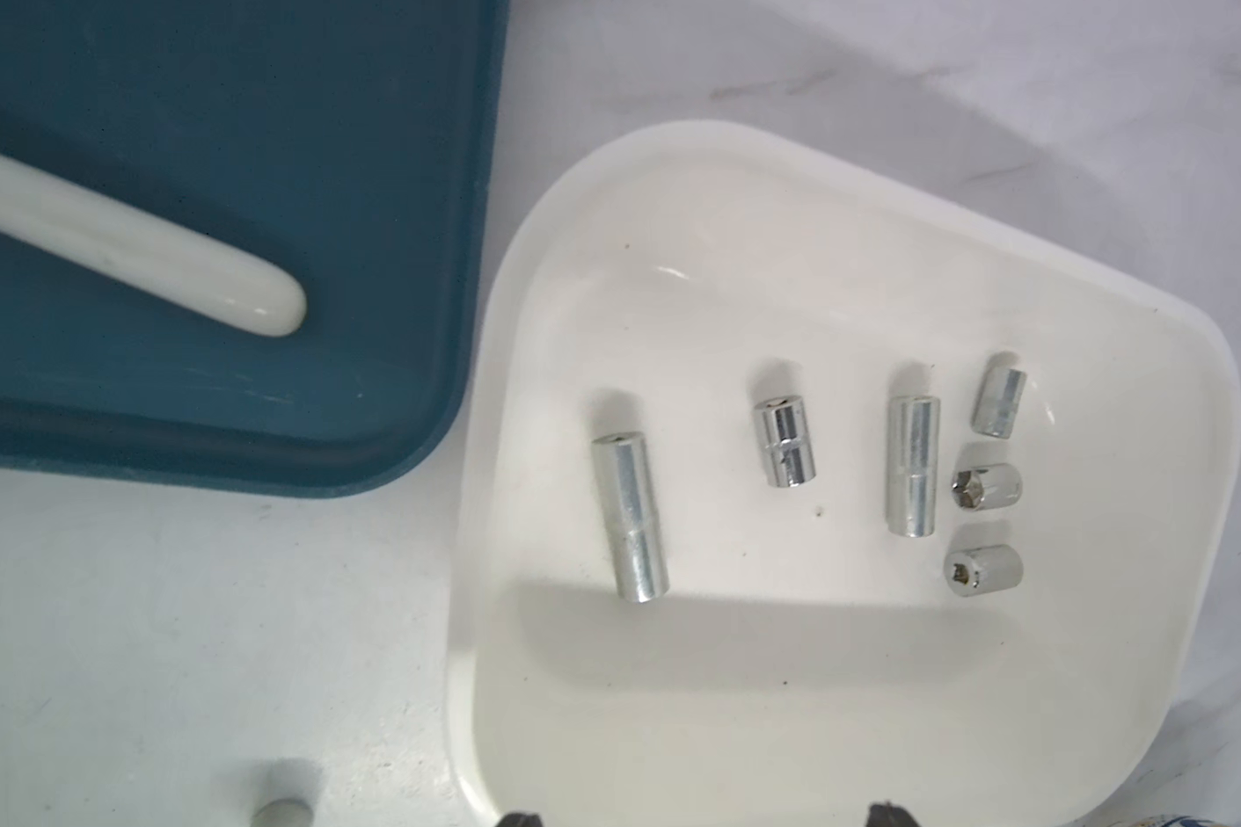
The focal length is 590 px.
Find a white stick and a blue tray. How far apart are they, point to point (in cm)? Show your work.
White stick: pixel (64, 205), depth ≈ 11.9 cm
Blue tray: pixel (91, 353), depth ≈ 13.5 cm
Offset across the image ≈ 2.7 cm
Depth offset = 13.5 - 11.9 = 1.6 cm
Total distance = sqrt(offset across the image^2 + depth offset^2) = sqrt(2.7^2 + 1.6^2) = 3.1 cm
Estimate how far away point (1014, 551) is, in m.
0.240
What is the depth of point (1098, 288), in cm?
16.0
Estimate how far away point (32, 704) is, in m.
0.145
